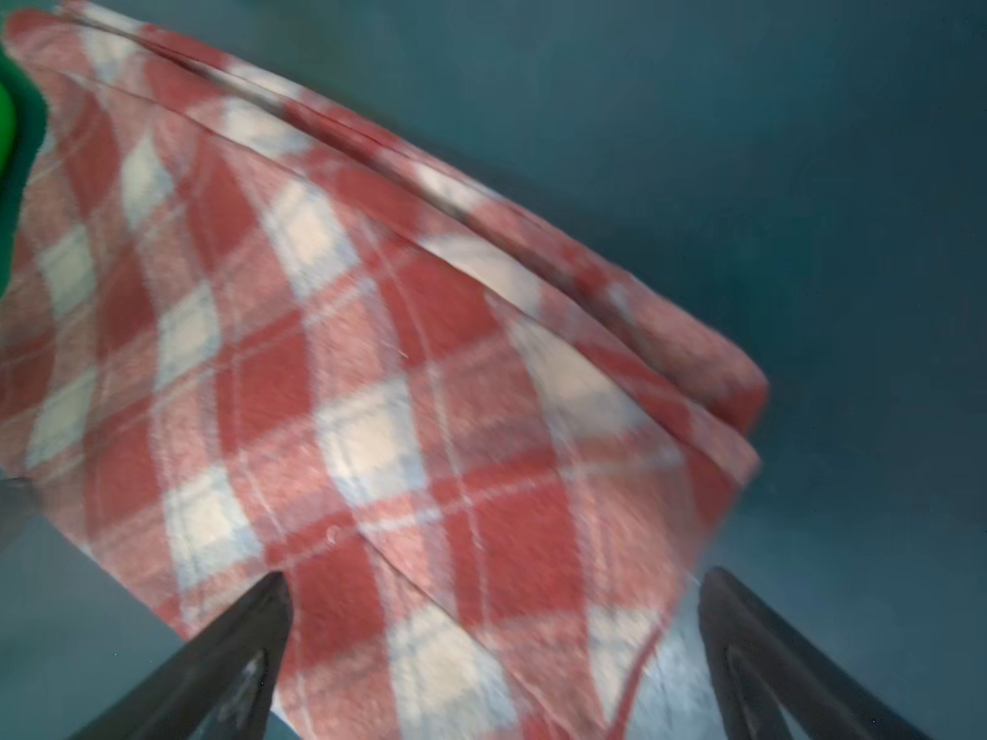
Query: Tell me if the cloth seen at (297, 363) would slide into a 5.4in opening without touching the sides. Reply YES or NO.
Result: NO
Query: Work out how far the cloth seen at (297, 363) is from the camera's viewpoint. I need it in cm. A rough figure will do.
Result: 18cm
